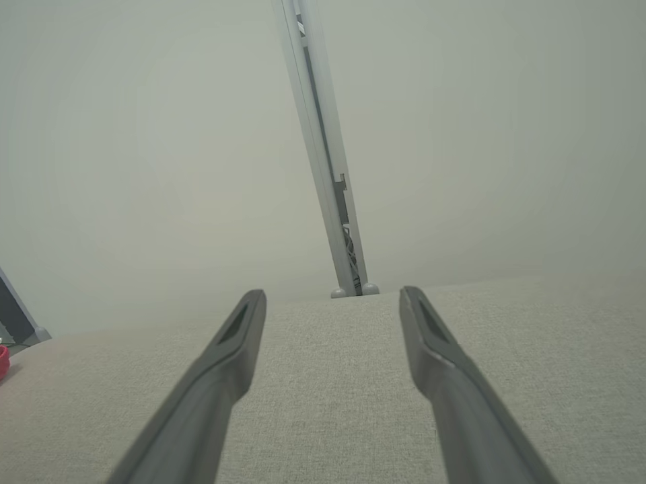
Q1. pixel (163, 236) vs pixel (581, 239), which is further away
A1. pixel (163, 236)

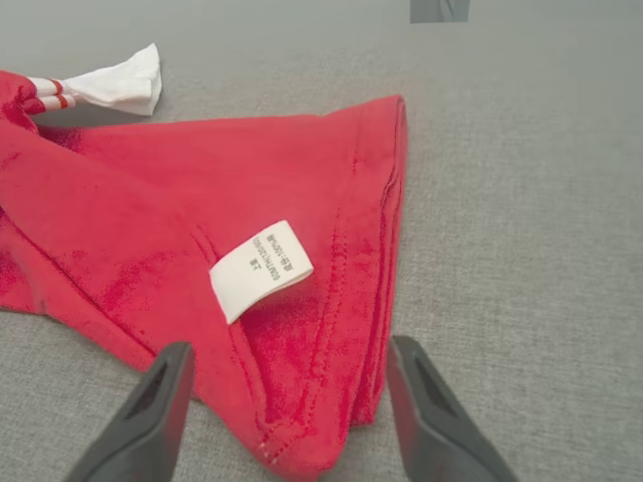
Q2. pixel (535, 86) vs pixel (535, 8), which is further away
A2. pixel (535, 8)

